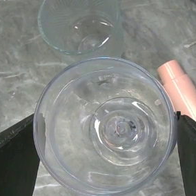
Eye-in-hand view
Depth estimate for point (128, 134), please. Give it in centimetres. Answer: 15.9cm.
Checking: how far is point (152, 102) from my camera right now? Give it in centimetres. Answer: 15.4cm.
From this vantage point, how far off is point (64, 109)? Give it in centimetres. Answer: 15.3cm.
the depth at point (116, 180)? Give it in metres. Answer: 0.150m.
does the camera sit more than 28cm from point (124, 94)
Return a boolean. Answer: False
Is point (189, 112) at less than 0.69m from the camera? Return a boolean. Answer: True
